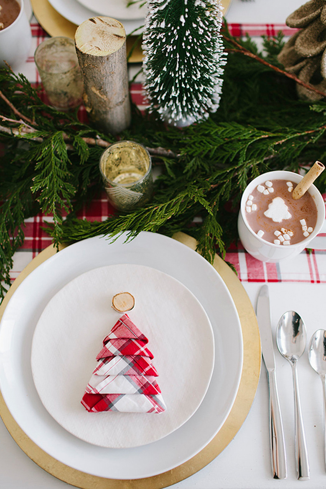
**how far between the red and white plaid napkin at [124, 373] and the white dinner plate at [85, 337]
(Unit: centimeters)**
6.6

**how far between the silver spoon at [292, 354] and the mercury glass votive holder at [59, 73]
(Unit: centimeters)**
46.0

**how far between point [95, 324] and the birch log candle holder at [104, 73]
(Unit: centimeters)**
29.0

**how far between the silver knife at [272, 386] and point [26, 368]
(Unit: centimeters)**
28.0

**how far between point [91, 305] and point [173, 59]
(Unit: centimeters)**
29.5

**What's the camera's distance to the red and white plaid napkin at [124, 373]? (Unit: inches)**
19.7

